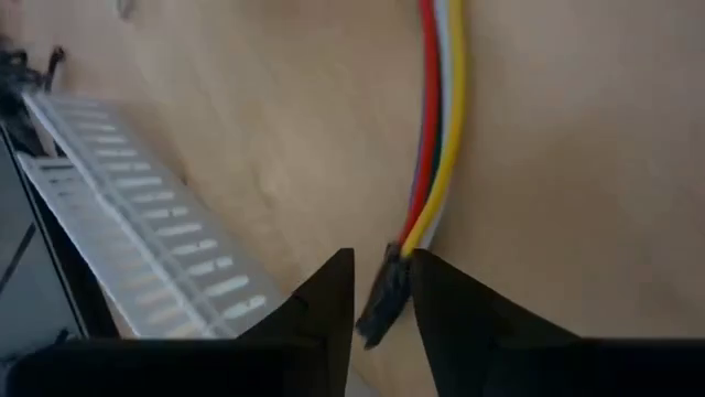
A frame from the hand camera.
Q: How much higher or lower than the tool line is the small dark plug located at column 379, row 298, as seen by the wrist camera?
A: Moving 2.9 centimeters down aligns it.
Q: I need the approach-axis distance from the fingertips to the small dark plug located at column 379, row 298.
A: Close to 2.4 centimeters.
